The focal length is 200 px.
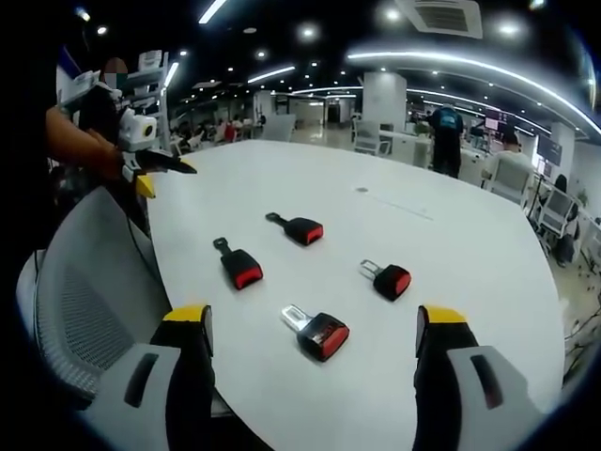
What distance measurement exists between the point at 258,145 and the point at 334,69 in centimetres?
505.4

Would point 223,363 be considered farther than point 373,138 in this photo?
No

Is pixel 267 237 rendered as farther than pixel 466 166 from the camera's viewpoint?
No

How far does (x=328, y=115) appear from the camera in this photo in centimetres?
588.5

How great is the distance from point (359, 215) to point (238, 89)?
724.0cm

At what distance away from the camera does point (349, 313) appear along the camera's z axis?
0.256 metres

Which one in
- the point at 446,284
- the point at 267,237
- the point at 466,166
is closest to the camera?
the point at 446,284

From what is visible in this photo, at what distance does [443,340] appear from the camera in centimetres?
6.5

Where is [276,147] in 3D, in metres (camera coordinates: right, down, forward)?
(-0.240, -0.588, 1.483)

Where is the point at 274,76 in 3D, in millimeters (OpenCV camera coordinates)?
(-1056, -4763, 5173)

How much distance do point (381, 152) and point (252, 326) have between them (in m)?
3.308

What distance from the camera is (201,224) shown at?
47.7cm

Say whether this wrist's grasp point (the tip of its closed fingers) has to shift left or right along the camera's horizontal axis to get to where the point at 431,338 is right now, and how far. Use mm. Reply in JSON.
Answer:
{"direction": "right", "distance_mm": 56}

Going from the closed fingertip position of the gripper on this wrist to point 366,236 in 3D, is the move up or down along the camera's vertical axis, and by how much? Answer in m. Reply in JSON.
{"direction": "up", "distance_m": 0.032}

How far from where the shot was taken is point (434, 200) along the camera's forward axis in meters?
0.606

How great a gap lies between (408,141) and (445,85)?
3412 millimetres

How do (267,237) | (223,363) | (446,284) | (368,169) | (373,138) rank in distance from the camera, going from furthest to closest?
(373,138)
(368,169)
(267,237)
(446,284)
(223,363)

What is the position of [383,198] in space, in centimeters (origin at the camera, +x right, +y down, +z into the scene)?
(24.6, -7.7, 60.4)

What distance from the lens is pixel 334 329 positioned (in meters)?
0.203

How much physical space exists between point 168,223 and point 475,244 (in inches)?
33.29

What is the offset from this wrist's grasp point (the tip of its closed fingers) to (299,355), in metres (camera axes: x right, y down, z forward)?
(-0.014, 0.099, 0.076)

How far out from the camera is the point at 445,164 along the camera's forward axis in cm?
209.5

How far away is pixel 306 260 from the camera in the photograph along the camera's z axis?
358 millimetres

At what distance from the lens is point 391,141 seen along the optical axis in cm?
288.7

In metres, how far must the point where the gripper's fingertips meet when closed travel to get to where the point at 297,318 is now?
0.144

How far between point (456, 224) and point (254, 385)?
60.6cm
